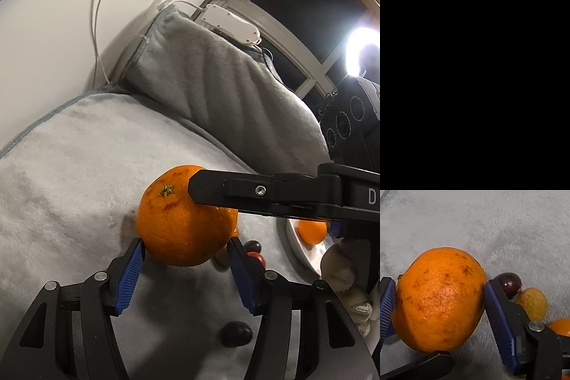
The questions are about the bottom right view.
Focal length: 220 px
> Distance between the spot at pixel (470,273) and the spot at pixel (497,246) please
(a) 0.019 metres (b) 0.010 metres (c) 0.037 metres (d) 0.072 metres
(d) 0.072 metres
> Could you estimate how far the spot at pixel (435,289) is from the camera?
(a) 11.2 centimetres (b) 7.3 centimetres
(a) 11.2 centimetres
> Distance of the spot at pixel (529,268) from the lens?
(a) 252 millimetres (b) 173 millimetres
(b) 173 millimetres
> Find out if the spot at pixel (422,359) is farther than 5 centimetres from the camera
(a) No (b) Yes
(b) Yes
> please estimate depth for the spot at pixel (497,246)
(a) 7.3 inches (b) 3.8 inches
(a) 7.3 inches
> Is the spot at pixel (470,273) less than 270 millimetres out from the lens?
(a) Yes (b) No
(a) Yes
